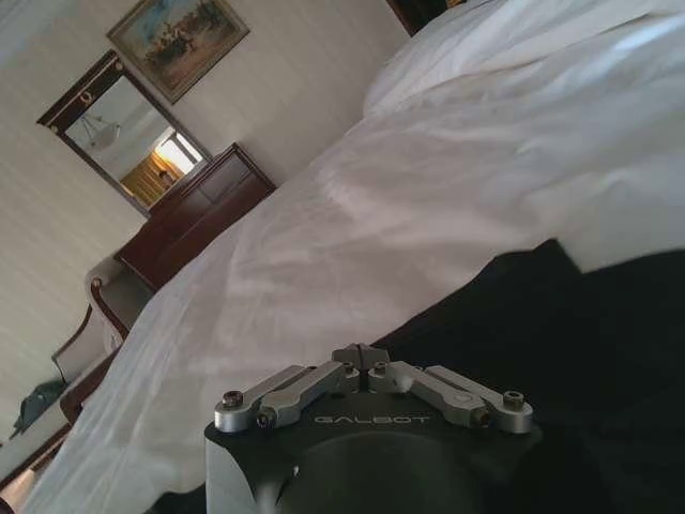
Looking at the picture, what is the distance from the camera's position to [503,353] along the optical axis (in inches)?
9.44

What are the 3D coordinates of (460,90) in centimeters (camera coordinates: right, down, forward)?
(22.1, -30.7, 75.6)

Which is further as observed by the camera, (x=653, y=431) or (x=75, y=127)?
(x=75, y=127)

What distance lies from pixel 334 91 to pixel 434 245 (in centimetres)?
314.3

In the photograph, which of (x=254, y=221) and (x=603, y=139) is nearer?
(x=603, y=139)

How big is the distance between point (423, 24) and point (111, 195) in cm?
266.4

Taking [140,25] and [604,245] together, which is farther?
[140,25]

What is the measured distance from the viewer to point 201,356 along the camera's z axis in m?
0.596

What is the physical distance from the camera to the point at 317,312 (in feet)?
1.480

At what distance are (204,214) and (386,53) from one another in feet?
6.109

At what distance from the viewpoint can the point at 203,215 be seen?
2895 mm

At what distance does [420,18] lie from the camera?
10.111ft

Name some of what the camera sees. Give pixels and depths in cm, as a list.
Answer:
- black T-shirt (599, 353): 20.0 cm

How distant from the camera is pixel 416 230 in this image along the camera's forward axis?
1.418 feet

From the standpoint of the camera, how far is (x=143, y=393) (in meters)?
0.639

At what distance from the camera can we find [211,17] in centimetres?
297.0

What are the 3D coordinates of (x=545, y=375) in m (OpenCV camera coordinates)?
(0.105, 0.059, 0.212)

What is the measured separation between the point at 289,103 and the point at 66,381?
2.837 meters
